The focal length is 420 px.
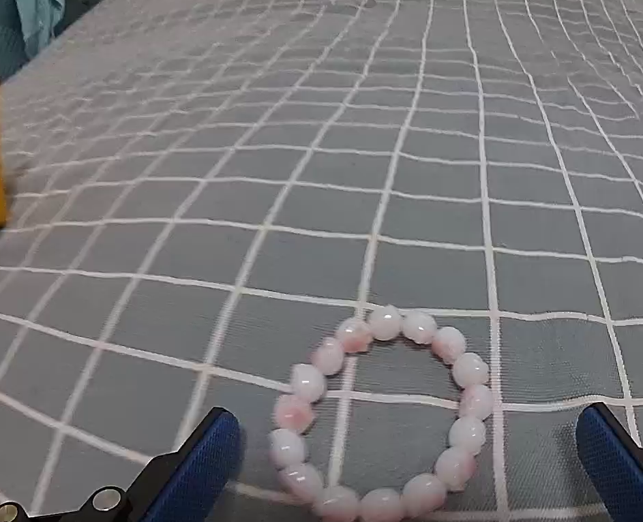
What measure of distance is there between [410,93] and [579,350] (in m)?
0.244

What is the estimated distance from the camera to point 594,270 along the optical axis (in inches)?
6.13

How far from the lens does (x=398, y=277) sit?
0.164 metres

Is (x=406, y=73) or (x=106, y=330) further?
(x=406, y=73)

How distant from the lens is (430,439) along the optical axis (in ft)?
0.371

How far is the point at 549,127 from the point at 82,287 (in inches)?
12.05

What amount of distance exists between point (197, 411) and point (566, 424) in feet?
0.393

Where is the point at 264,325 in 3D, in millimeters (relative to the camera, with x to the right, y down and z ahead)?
(-21, 23, 152)

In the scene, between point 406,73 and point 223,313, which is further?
point 406,73

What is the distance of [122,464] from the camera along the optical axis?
11.4 centimetres

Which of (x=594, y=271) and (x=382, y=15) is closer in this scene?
(x=594, y=271)

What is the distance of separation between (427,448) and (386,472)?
0.014m

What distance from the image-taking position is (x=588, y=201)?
192 millimetres

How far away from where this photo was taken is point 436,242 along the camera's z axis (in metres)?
0.177

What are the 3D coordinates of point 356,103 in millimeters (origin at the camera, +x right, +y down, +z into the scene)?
(22, -116, 295)

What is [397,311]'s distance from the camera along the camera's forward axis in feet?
0.479

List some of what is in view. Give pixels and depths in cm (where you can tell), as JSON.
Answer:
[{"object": "pink bracelet", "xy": [381, 424]}, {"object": "bed", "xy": [479, 124], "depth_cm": 26.1}]

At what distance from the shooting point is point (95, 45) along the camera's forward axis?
0.630 m
